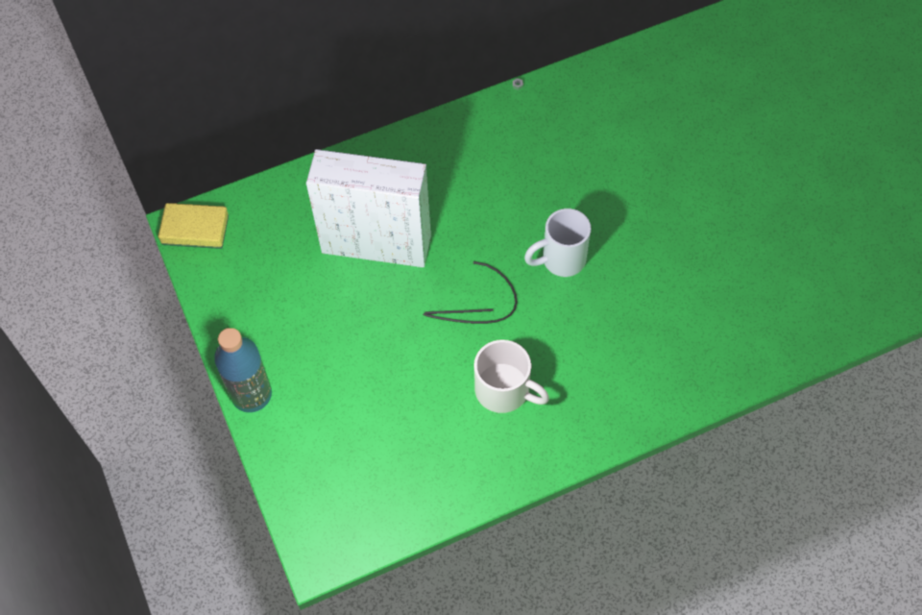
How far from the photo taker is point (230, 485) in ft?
8.875

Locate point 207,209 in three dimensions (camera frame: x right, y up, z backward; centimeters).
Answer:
(-40.0, 15.4, -203.1)

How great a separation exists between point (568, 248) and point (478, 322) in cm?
17.7

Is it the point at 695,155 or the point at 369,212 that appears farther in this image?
the point at 695,155

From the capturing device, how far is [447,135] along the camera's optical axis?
2.123 m

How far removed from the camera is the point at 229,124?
8.267 ft

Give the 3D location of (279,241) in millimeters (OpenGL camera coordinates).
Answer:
(-287, 104, -2032)

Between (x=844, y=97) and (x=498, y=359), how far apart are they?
2.506ft

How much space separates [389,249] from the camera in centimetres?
197.4

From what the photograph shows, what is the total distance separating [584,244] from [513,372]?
0.721ft

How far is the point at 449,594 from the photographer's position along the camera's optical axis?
2589 millimetres

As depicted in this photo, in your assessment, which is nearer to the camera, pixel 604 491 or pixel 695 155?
pixel 695 155

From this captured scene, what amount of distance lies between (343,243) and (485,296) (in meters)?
0.234

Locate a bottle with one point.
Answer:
(242,372)

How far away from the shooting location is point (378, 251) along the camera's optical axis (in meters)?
1.984

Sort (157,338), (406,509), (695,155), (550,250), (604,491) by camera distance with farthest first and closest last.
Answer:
(157,338)
(604,491)
(695,155)
(550,250)
(406,509)

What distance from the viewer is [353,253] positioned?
200.3 centimetres

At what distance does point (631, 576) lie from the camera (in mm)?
2600

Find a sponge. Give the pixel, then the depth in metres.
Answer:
(193,226), 2.017 metres
